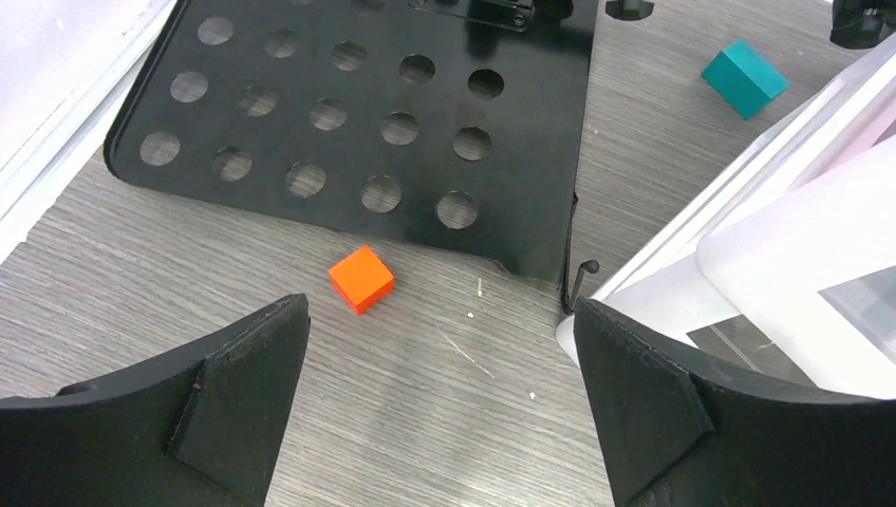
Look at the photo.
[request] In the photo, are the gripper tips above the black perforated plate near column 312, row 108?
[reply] No.
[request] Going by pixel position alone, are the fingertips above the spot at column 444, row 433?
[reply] Yes.
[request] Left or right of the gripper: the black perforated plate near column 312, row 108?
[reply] Left.
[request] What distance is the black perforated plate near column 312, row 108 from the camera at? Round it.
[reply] 30 cm.
